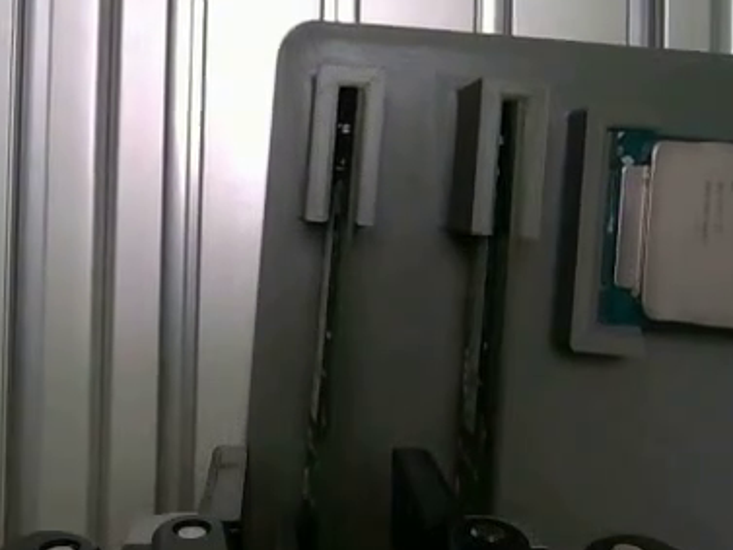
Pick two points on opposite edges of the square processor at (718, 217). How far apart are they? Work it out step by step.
Real size ≈ 4.3 cm
Opposite edges: (709, 327), (725, 142)
Size in the image = √((725 - 709)² + (327 - 142)²) = 186 px
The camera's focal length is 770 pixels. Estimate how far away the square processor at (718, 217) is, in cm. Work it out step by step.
Depth = focal length · real size / size in the image = 770 · 4.3 / 186 = 17.8 cm
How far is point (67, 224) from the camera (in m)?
0.197
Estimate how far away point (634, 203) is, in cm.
17.6
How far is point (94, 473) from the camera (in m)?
0.196
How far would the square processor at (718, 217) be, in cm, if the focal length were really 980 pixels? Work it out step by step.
Depth = focal length · real size / size in the image = 980 · 4.3 / 186 = 22.7 cm
